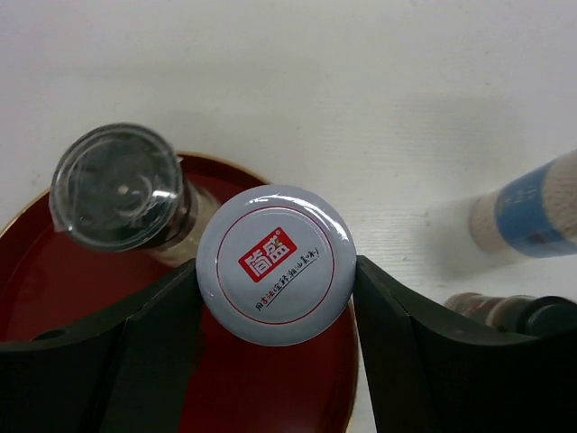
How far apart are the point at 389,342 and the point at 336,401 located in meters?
0.191

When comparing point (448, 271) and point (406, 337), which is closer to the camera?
point (406, 337)

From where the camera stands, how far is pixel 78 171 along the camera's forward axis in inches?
6.43

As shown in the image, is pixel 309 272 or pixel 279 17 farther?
pixel 279 17

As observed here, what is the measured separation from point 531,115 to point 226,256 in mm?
313

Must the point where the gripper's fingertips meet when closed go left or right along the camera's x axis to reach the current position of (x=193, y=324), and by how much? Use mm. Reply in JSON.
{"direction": "left", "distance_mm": 30}

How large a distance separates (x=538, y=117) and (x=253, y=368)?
12.64 inches

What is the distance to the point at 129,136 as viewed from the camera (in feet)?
0.549

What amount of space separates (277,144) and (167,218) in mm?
167

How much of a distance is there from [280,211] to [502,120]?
0.270 metres

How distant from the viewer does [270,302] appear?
0.429ft

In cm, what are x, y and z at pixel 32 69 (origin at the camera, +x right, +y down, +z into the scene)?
(-24.3, -14.1, 33.1)

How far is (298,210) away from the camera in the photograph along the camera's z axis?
13.5cm

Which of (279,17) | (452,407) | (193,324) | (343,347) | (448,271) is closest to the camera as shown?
(452,407)

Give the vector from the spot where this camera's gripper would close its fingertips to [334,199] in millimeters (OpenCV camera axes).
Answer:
(42, -36, 148)

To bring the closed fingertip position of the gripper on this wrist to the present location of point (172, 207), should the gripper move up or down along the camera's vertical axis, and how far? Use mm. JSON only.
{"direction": "up", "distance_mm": 25}

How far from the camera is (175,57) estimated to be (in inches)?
12.95

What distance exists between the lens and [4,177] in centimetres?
31.0

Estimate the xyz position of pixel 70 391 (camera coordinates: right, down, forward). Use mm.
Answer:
(-37, 29, 59)

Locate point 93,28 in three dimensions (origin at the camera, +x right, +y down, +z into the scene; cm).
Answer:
(-19.0, -18.4, 33.8)

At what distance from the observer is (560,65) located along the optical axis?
31.7 cm

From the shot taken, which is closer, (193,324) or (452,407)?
(452,407)

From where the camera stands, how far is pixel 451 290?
281 mm

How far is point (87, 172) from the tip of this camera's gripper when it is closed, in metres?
0.099

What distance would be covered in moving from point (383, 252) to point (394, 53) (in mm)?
183

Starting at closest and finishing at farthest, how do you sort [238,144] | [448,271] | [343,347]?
1. [343,347]
2. [448,271]
3. [238,144]

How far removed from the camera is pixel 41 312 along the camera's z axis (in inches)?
11.14
